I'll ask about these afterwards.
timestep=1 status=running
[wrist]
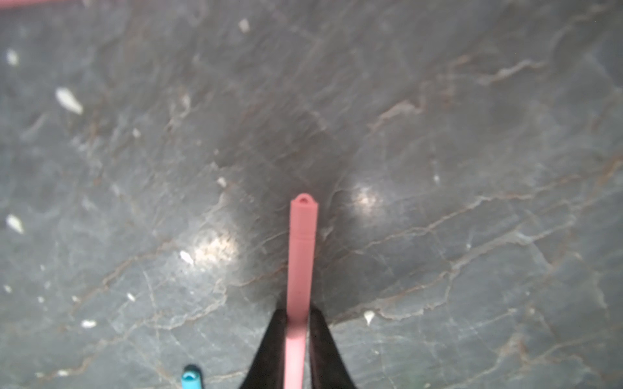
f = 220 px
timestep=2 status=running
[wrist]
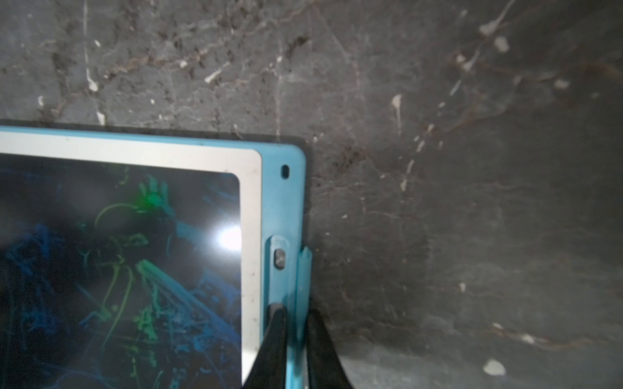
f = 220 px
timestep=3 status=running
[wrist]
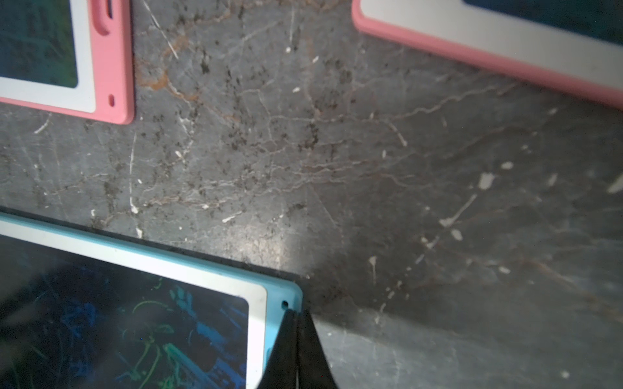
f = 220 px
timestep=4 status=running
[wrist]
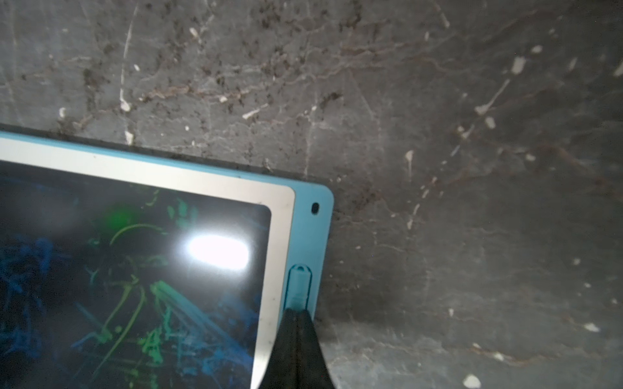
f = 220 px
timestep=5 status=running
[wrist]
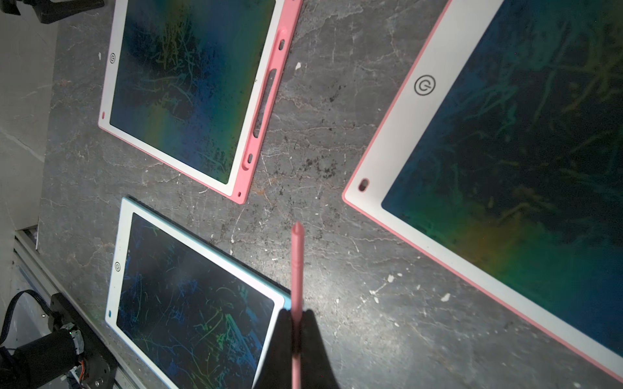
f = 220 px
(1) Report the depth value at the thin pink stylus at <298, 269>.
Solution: 0.088 meters.
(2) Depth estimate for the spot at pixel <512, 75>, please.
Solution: 0.136 meters.
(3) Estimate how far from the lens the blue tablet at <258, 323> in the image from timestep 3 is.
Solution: 0.106 meters.
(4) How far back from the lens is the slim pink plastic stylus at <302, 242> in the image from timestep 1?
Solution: 0.078 meters.
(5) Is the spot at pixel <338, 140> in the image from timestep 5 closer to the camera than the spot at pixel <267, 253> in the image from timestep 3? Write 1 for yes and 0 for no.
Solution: 0
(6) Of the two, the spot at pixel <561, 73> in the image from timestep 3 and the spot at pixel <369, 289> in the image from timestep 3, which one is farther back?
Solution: The spot at pixel <369, 289> in the image from timestep 3.
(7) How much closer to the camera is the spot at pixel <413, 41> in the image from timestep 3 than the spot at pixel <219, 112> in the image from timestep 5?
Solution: 0.160 meters.
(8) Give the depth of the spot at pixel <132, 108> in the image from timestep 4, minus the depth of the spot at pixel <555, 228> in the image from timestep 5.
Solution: -0.040 meters.
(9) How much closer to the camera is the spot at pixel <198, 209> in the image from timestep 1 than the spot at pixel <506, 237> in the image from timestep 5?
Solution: 0.064 meters.
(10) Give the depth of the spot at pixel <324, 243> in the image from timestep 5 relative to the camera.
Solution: 0.191 meters.
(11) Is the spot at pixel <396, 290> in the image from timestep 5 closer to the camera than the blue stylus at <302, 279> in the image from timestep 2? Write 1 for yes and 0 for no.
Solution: 0
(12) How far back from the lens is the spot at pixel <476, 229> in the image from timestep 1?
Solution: 0.080 meters.
